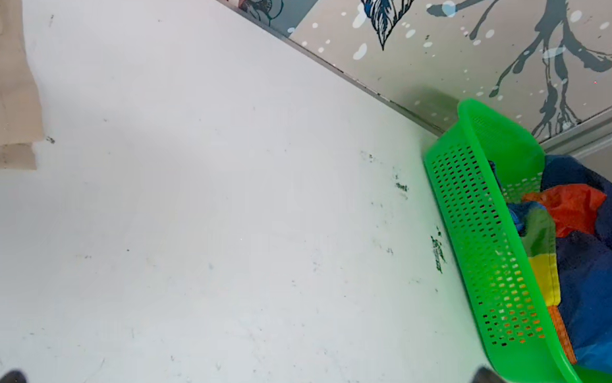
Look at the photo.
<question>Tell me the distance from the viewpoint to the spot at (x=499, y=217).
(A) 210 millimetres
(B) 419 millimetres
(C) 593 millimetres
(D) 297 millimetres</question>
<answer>(C)</answer>
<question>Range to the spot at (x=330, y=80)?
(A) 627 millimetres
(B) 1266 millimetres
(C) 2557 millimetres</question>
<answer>(A)</answer>
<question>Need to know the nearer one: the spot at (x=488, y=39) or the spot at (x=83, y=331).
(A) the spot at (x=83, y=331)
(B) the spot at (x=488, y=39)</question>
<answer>(A)</answer>
